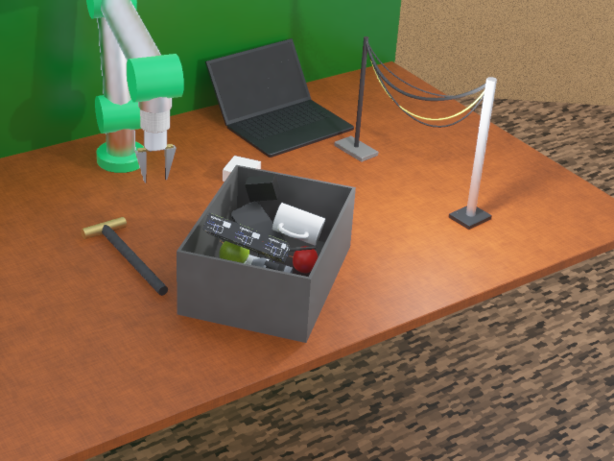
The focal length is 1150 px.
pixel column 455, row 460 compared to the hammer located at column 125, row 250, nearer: the hammer located at column 125, row 250
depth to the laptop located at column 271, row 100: 339 centimetres
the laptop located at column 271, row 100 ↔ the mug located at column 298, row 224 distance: 83 centimetres
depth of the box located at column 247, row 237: 248 centimetres
